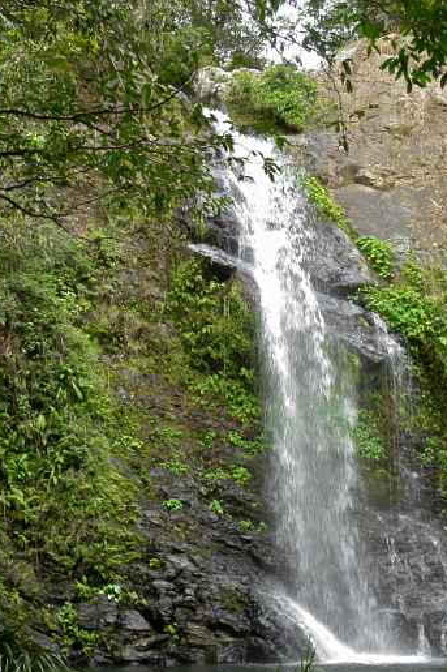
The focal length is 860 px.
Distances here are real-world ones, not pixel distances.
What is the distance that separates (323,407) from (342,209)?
21.8 ft

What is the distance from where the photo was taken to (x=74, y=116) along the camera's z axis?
551 cm

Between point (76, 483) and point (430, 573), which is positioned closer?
point (76, 483)

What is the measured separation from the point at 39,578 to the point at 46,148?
624 cm

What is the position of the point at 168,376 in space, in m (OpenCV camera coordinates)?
(-0.99, 0.74, 15.66)

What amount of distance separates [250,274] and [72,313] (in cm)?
433

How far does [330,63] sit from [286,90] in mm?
16580

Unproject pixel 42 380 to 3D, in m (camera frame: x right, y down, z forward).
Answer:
(-2.71, 0.66, 12.82)

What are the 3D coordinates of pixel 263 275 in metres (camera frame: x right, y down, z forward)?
(0.81, -1.20, 17.49)

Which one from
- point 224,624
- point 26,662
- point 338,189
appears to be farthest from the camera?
point 338,189

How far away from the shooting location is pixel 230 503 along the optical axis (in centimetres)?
1377

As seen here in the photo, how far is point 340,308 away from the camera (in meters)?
17.8

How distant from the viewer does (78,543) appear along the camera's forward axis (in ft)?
37.5

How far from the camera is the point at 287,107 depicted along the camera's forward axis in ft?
72.5

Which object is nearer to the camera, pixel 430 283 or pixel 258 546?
pixel 258 546

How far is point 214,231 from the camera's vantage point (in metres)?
17.7

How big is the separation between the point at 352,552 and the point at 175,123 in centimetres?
983

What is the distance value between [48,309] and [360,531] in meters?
6.41

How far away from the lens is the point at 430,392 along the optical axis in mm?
17925

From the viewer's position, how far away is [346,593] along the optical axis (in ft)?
44.9

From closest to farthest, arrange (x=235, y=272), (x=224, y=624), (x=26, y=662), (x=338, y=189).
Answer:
(x=26, y=662)
(x=224, y=624)
(x=235, y=272)
(x=338, y=189)

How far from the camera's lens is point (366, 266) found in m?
19.6

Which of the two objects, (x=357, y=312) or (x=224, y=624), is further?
(x=357, y=312)
